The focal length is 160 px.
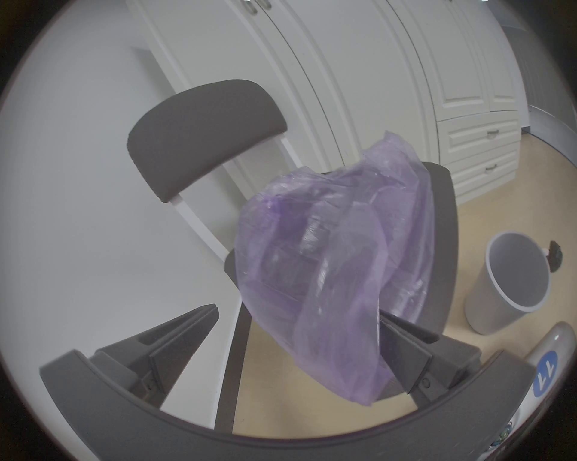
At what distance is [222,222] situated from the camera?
756 mm

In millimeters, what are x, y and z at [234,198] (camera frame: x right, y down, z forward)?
(-315, -192, 888)

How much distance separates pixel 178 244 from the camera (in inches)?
19.57

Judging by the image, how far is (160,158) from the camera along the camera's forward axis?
230mm

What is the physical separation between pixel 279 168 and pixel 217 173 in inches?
18.14

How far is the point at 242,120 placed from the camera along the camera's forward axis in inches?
12.49

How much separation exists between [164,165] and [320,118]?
445mm

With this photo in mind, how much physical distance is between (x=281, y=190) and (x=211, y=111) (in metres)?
0.244

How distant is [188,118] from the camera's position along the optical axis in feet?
0.814

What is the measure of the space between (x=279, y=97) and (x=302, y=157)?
0.211 metres

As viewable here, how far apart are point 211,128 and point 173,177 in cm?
13.6

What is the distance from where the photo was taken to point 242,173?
0.551 meters

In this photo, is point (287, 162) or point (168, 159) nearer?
point (168, 159)

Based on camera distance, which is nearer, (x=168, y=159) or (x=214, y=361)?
(x=168, y=159)

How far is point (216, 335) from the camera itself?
1.597 ft

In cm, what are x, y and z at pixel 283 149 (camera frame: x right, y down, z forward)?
(-1.3, -24.7, 43.6)

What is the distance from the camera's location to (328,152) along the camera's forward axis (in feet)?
1.587

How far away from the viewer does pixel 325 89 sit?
1.180 feet

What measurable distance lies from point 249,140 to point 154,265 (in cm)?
46.5

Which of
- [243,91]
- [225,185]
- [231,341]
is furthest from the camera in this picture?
[225,185]

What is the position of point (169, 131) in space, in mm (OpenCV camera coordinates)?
(-238, -199, 231)

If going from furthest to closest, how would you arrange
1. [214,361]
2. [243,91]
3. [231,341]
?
1. [231,341]
2. [214,361]
3. [243,91]
